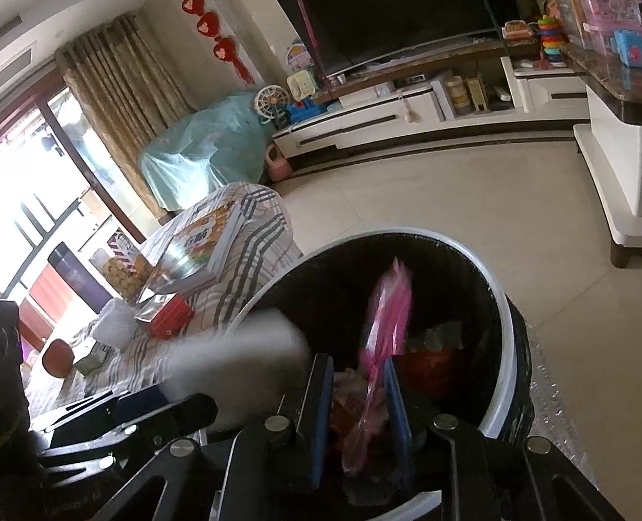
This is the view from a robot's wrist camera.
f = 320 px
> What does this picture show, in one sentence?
A black gripper holds a pink plastic wrapper over a lined trash bin in a living room, beside a table with a checked cloth and various items on it.
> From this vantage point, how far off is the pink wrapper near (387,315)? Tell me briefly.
Somewhere near 11.7 cm.
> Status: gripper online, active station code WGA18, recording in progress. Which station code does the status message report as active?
WGA18
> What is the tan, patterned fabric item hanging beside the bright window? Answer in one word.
Curtain
